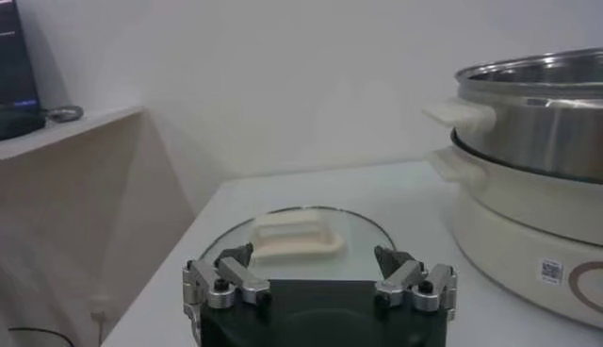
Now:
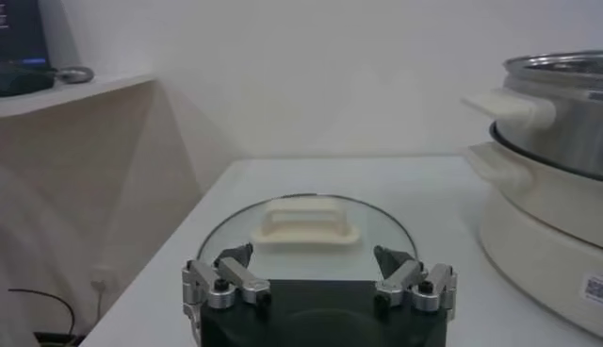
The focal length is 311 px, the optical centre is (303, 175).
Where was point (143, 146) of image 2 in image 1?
[135, 175]
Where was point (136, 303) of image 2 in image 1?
[136, 325]
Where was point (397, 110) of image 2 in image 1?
[374, 121]
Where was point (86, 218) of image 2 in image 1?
[82, 250]
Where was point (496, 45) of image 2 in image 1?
[458, 54]
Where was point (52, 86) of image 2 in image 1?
[44, 126]
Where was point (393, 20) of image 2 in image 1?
[361, 38]
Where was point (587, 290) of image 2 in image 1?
[543, 273]
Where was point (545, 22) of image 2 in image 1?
[500, 30]
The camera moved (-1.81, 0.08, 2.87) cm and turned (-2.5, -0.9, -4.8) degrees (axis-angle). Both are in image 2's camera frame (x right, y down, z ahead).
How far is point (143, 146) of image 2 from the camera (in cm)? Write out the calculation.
Match in image 1: (135, 175)
Lens distortion: small
Corrected for the turn = (135, 175) rotated by (2.5, 0.9, 4.8) degrees = (142, 148)
Parallax in y = 148 - 146 = 2 px, too small to triangulate
Estimated depth ≈ 75.9 cm
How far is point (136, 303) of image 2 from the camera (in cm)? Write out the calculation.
Match in image 1: (136, 325)
Lens distortion: small
Corrected for the turn = (136, 325) rotated by (2.5, 0.9, 4.8) degrees = (134, 294)
Parallax in y = 294 - 303 = -9 px, too small to triangulate
Estimated depth ≈ 35.8 cm
